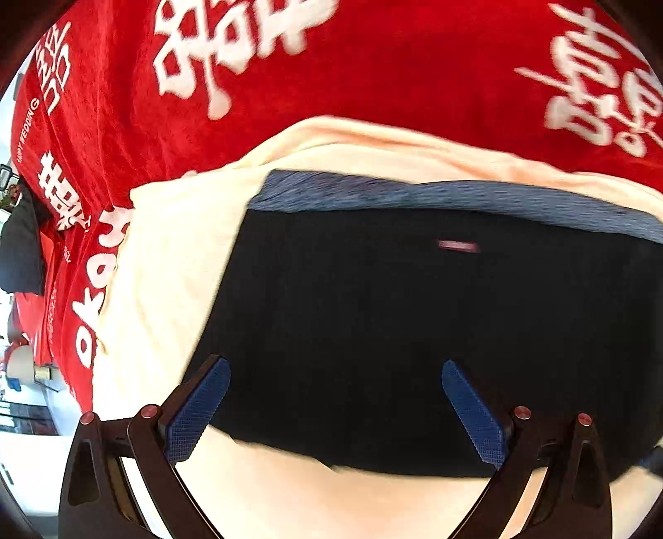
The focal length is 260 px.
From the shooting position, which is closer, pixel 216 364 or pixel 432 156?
pixel 216 364

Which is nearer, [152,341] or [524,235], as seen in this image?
[524,235]

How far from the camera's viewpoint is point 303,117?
183mm

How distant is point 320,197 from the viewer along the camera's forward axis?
0.160 metres

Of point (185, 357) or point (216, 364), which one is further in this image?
point (185, 357)

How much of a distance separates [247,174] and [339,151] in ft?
0.249

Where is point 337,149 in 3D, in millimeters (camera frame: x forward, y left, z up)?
(180, -4, 103)

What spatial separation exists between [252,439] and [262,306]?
0.276 feet

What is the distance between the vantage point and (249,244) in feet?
0.559

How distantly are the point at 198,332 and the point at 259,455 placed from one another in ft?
0.312

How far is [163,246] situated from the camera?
19.5 cm

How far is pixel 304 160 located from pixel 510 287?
171mm

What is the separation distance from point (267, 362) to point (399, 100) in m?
0.205

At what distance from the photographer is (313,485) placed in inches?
4.67

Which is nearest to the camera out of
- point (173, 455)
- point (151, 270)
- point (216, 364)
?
point (173, 455)

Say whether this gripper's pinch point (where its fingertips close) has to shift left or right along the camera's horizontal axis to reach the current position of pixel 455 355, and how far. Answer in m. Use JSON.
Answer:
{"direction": "right", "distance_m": 0.061}

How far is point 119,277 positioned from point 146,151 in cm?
15.4

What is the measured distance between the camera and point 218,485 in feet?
0.439

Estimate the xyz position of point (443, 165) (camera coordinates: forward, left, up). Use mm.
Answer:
(155, -79, 82)

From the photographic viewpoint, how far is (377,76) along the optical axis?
5.49 inches

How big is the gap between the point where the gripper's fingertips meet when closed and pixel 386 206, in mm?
88

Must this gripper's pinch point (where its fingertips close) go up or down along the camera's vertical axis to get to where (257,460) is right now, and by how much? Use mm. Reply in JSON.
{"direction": "down", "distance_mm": 82}

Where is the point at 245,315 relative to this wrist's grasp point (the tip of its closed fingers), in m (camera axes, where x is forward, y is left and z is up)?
(0.023, 0.055, 0.013)

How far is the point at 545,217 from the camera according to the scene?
114 millimetres

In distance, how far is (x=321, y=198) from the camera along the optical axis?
0.160 meters

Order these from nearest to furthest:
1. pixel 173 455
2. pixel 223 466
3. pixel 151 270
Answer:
pixel 173 455 < pixel 223 466 < pixel 151 270

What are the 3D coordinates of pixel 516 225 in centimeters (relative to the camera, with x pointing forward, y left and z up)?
(11.9, -10.9, 3.3)
